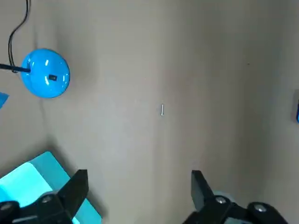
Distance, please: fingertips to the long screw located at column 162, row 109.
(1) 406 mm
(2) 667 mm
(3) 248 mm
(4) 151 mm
1
